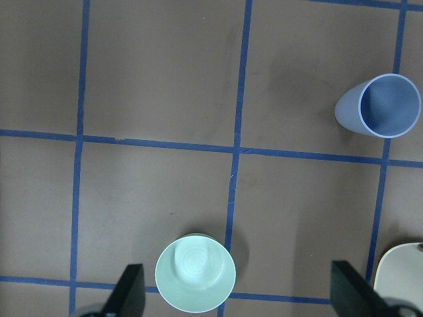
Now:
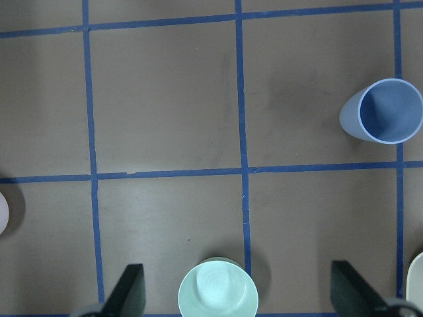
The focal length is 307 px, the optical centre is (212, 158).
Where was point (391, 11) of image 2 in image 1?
[398, 11]
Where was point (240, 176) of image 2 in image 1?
[231, 154]
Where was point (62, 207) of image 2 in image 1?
[41, 166]
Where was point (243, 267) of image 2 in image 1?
[223, 245]
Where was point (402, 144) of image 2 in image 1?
[389, 142]
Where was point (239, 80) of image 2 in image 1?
[242, 58]
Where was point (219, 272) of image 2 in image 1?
[199, 248]
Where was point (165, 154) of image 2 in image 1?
[157, 124]
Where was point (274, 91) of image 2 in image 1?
[276, 74]
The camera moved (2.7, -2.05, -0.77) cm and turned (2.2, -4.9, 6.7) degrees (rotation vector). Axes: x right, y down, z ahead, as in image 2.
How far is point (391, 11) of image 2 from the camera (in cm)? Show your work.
Same point in image 1: (398, 11)
Lens distortion: small
Without the rotation = (398, 11) rotated by (-2.2, 4.9, -6.7) degrees = (413, -5)
Shift in x = 413 - 391 = 22 px
Pixels from centre = 413 - 212 = 201 px
Depth = (focal length * move right - pixels from centre * move ahead) / shift = (307 * 2.7 - 201 * (-0.77)) / 22 = (828.9 - (-154.77)) / 22 = 983.67 / 22 = 44.7 cm
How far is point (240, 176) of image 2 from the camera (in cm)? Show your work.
Same point in image 1: (231, 154)
Lens distortion: small
Without the rotation = (231, 154) rotated by (-2.2, 4.9, -6.7) degrees = (258, 162)
Shift in x = 258 - 240 = 18 px
Pixels from centre = 258 - 212 = 46 px
Depth = (focal length * move right - pixels from centre * move ahead) / shift = (307 * 2.7 - 46 * (-0.77)) / 18 = (828.9 - (-35.42)) / 18 = 864.32 / 18 = 48.0 cm
